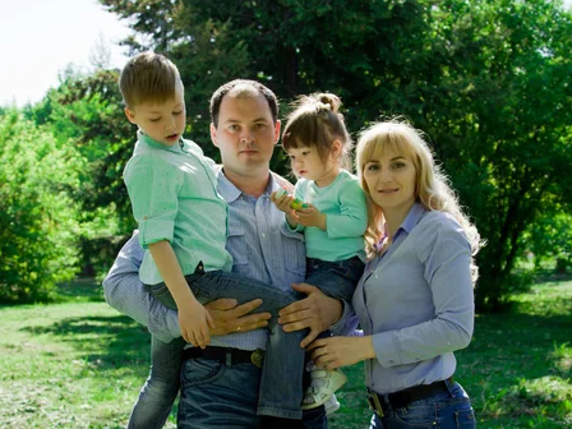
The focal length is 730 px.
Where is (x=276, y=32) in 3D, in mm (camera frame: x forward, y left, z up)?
(13559, 179, 3396)

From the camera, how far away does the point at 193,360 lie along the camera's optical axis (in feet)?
8.27

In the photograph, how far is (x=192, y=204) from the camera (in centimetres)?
249

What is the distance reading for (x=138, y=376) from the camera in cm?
972

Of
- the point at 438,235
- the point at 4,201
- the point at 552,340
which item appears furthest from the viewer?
the point at 4,201

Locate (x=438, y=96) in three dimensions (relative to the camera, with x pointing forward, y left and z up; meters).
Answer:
(13.43, -2.82, 2.19)

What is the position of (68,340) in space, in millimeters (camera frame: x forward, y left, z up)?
(13640, 4092, -2364)

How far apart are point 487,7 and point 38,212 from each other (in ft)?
51.1

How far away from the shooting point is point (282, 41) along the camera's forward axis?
538 inches

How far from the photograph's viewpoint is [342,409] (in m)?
7.39

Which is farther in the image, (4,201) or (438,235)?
(4,201)

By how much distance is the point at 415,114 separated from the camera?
13182 mm

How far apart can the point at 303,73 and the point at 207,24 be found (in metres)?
2.86

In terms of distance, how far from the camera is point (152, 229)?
2.36m

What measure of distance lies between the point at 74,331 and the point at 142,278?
13.6m

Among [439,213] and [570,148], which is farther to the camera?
[570,148]

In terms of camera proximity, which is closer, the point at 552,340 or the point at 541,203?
the point at 552,340

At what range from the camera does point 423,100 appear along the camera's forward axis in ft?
44.1

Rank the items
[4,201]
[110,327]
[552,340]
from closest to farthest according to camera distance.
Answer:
1. [552,340]
2. [110,327]
3. [4,201]

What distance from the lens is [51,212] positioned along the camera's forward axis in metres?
24.6

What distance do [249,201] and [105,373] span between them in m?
7.83

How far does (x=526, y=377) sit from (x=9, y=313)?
14259 millimetres

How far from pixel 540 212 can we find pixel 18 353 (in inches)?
527
